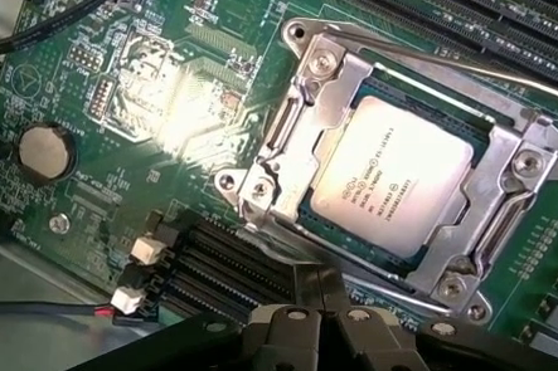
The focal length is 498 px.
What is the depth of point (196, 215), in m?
0.17
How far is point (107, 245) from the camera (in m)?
0.19
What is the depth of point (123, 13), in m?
0.17
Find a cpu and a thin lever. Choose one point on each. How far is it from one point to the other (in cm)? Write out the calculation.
Cpu: at (392, 175), depth ≈ 15.4 cm
Thin lever: at (533, 82), depth ≈ 14.5 cm
Gap across the image ≈ 4.9 cm
Depth gap = 15.4 − 14.5 = 0.9 cm
Straight-line distance = √(gap across the image² + depth gap²) = √(4.9² + 0.9²) = 5.0 cm
